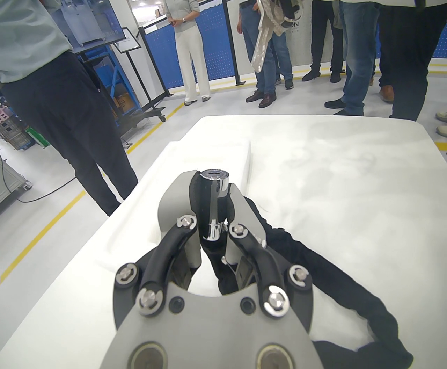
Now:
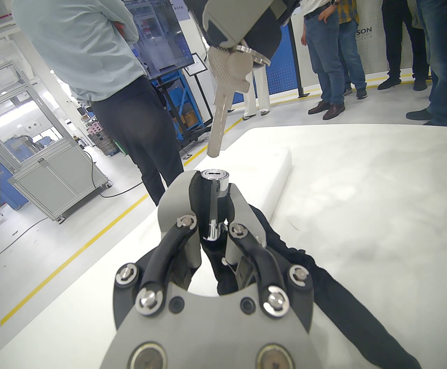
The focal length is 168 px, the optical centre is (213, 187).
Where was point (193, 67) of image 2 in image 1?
[124, 44]
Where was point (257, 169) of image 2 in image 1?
[223, 159]
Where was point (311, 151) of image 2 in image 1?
[265, 139]
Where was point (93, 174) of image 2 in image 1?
[4, 175]
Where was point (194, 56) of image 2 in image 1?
[124, 30]
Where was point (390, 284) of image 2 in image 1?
[344, 244]
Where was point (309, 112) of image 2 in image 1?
[247, 100]
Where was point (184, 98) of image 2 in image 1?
[116, 77]
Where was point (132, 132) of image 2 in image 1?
[59, 120]
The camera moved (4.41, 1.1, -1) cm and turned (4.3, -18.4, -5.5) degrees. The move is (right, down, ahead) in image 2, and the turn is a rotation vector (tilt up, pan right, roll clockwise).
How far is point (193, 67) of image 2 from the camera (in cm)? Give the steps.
In image 1: (124, 44)
Lens distortion: too large to triangulate
Estimated depth ≈ 252.8 cm
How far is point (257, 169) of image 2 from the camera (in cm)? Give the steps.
In image 1: (223, 159)
Lens distortion: small
Without the rotation = (223, 159) rotated by (-4.3, 18.4, 5.5) degrees = (282, 174)
Shift in x = 282 - 257 = 25 px
Pixels from centre = 282 - 213 = 69 px
Depth = (focal length · move right - pixels from centre · move ahead) / shift = (168 · 4.41 - 69 · (-1)) / 25 = (740.88 - (-69)) / 25 = 809.88 / 25 = 32.4 cm
